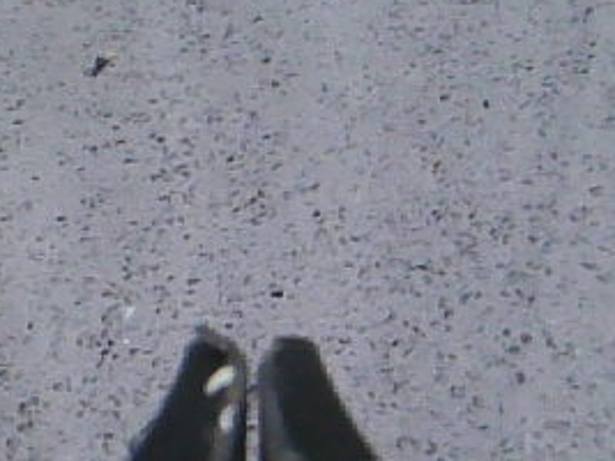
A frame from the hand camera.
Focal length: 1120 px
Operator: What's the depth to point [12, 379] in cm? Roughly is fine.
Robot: 26
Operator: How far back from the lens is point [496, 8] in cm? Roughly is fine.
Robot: 34
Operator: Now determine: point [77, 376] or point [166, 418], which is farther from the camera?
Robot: point [77, 376]
